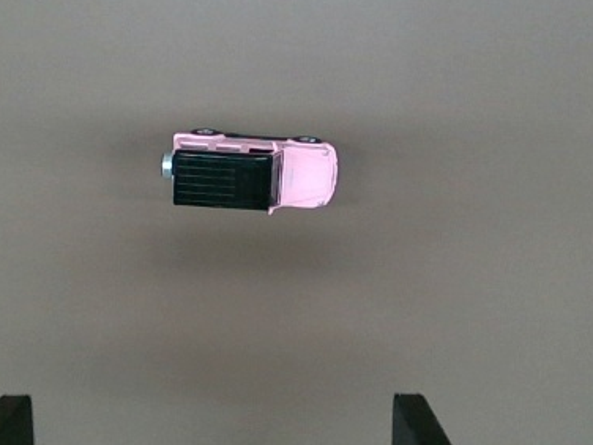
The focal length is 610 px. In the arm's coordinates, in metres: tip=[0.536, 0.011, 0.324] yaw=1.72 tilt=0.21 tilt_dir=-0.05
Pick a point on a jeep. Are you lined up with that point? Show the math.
Jeep: at (251, 171)
Going straight down, the gripper lands at: (253, 155)
Error right in the image ≈ -0.001 m
Error up in the image ≈ -0.010 m
Image right, in the arm's axes = (cos(yaw), sin(yaw)) = (cos(1.72), sin(1.72)) = (-0.149, 0.989)
Image up, in the arm's axes = (-sin(yaw), cos(yaw)) = (-0.989, -0.149)
Move = error right × image right + error up × image up = -0.001 × (-0.149, 0.989) + (-0.010) × (-0.989, -0.149) = (0.010, 0.001) m
Target = tip + move = (0.536, 0.011) + (0.010, 0.001) = (0.546, 0.012) m
Distance to move = √(0.010² + 0.001²) = 0.010 m
Lined up (within 0.02 m)? 0.010 < 0.02, so yes
